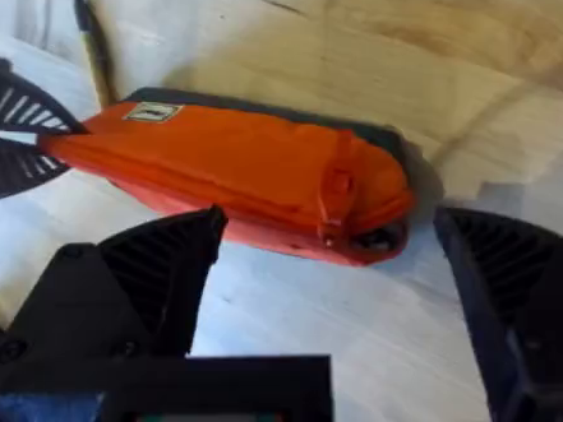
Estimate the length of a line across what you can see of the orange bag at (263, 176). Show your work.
Real size: about 21.0 cm
Edges: (42, 135), (411, 205)
Size in the image = sqrt((411 - 42)^2 + (205 - 135)^2) = 376 px
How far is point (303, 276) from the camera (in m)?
0.320
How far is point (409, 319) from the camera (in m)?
0.293
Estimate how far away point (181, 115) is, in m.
0.284
